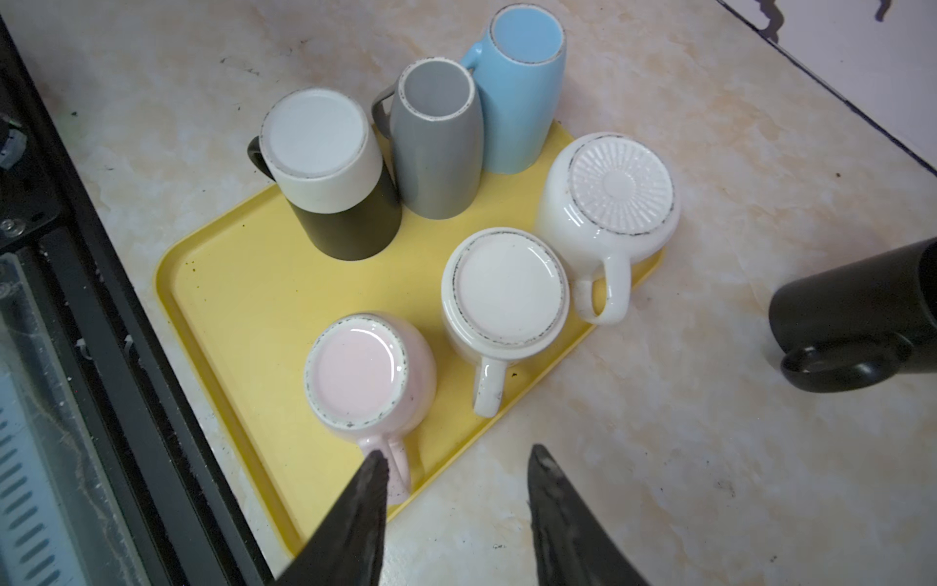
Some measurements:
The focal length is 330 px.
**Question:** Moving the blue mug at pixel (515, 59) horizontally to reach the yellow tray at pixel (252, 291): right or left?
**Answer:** left

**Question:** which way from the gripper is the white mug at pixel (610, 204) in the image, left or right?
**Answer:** right

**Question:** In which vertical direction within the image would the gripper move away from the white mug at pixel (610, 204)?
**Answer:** down

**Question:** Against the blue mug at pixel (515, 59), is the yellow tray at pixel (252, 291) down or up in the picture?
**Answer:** down

